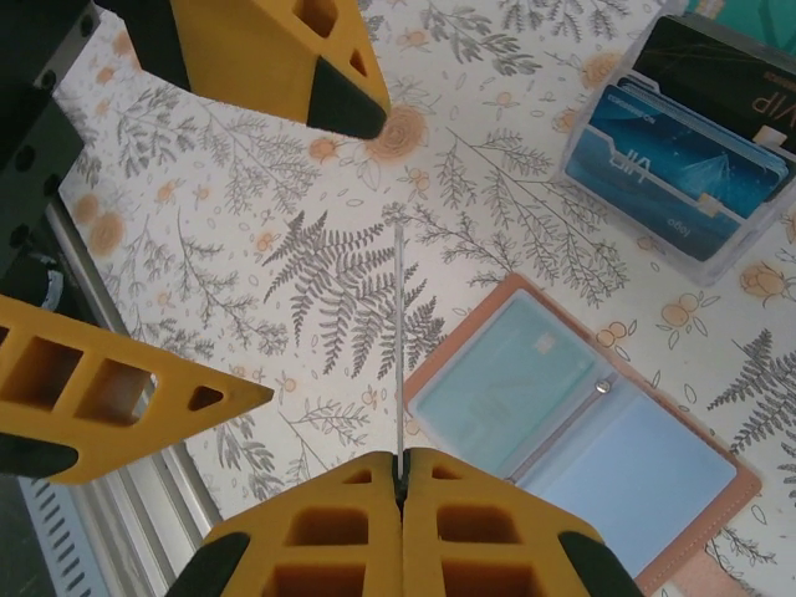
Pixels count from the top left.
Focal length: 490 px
Would the gripper still be short of the open card holder at (468,331) after advancing 10cm in the direction it points? Answer yes or no.
Yes
left or right for the open card holder at (468,331)
Right
